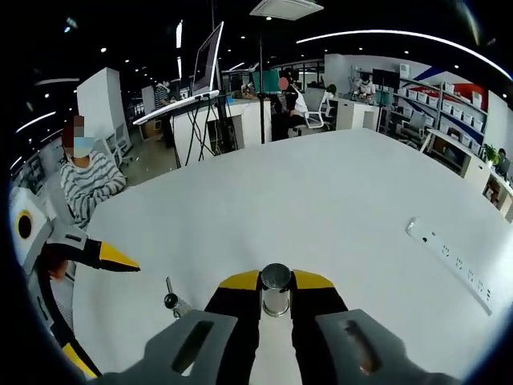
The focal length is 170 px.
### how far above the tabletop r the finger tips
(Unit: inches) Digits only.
2.0

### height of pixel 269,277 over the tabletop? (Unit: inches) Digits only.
2.9

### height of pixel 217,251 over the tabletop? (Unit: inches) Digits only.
0.0

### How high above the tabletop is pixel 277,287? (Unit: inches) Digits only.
2.9

